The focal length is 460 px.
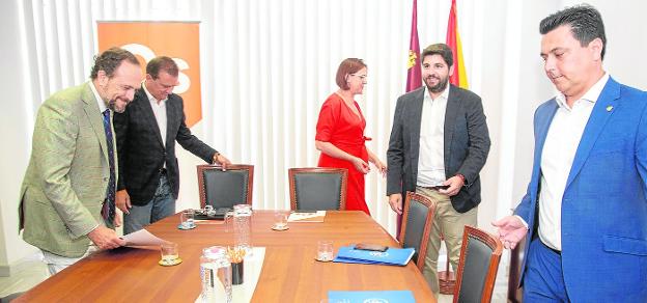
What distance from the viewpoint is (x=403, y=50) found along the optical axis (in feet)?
14.5

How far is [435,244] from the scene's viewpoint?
3119 millimetres

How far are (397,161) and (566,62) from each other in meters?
1.59

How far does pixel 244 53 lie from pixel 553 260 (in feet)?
11.2

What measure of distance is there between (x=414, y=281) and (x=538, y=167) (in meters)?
0.69

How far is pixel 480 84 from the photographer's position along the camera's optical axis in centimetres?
436

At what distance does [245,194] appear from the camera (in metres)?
3.35

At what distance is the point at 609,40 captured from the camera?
3.02 meters

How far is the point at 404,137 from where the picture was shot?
122 inches

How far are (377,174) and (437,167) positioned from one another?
5.34 feet

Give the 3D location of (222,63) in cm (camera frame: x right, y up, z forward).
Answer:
(-98, 85, 446)

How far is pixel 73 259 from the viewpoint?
2.26m

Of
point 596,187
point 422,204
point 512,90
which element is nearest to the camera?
point 596,187

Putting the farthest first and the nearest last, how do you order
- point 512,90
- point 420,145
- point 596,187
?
point 512,90
point 420,145
point 596,187

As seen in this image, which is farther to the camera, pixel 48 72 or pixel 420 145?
pixel 48 72

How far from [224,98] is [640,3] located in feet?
11.0

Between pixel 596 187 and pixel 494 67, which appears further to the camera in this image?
pixel 494 67

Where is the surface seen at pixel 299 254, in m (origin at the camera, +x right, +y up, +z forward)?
(-0.11, -0.46, 2.05)

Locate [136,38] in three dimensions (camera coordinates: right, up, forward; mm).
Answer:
(-1774, 1067, 4371)

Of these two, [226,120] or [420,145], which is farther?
[226,120]

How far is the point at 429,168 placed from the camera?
9.86ft

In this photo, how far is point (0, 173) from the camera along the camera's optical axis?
4.22 meters

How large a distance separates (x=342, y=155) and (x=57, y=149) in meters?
1.99
